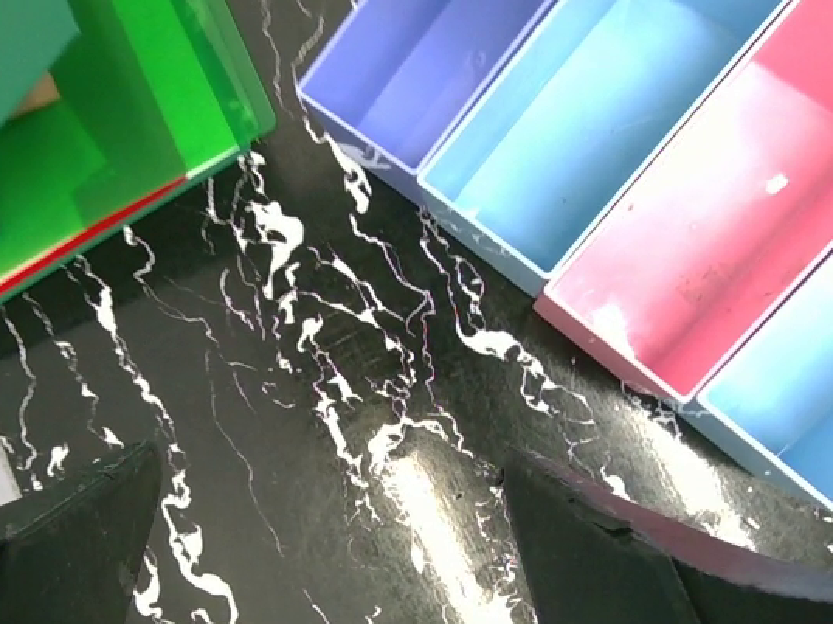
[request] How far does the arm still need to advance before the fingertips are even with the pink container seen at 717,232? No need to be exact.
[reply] about 17 cm
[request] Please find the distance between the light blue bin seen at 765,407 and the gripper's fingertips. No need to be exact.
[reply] about 26 cm
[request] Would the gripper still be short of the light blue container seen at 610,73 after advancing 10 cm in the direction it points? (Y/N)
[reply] Y
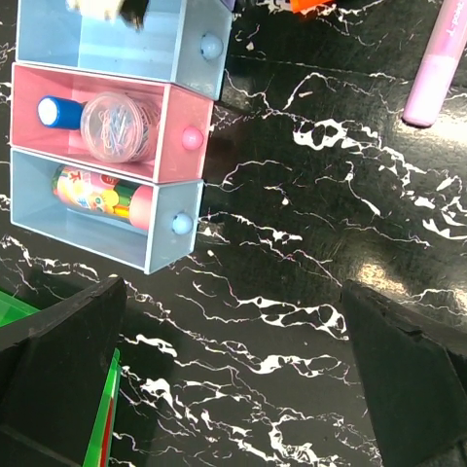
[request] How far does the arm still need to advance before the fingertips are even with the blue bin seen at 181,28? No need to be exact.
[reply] about 20 cm
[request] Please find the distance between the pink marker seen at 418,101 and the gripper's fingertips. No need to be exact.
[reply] about 21 cm
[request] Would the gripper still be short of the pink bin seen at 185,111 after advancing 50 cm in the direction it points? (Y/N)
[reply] N
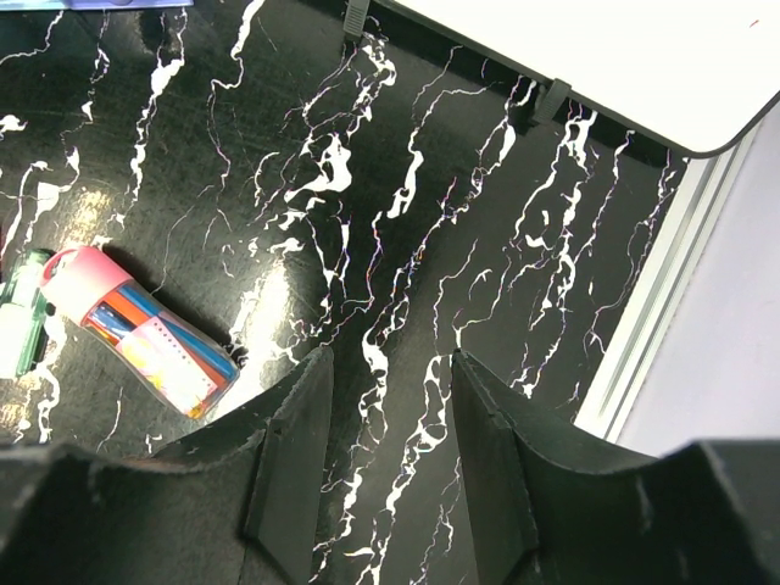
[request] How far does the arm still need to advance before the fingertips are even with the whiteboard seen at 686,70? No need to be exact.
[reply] about 24 cm
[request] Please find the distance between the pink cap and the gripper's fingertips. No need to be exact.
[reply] about 24 cm
